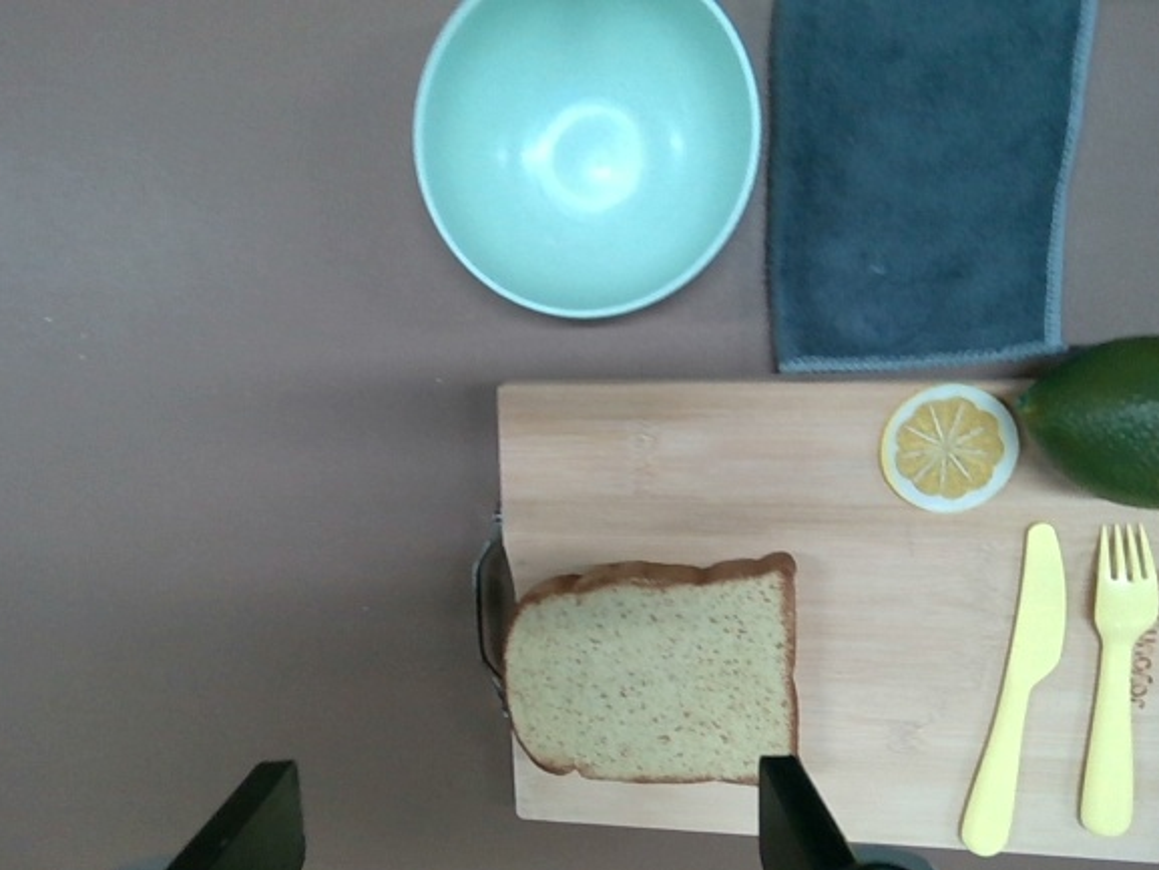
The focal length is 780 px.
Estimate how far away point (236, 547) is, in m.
0.416
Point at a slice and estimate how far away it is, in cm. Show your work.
Position in the image: (647, 668)
Edges: (507, 671), (792, 667)
Size in pixels = sqrt((792 - 507)^2 + (671 - 667)^2) = 285 px
Physical size ≈ 13.8 cm
Depth = focal length * physical size / size in pixels = 780 * 13.8 / 285 = 37.8 cm
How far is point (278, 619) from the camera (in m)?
0.423
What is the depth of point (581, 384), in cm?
36.4
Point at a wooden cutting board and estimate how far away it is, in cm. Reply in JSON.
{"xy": [696, 473], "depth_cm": 36.6}
